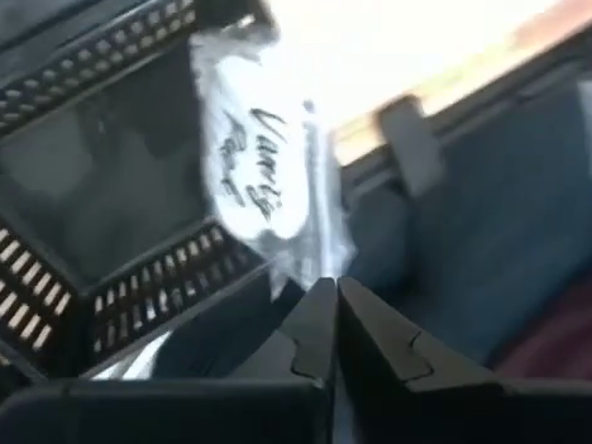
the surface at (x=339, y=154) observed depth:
0.235 m
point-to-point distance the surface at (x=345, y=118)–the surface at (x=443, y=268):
0.139 m
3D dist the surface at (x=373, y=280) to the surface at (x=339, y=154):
0.094 m
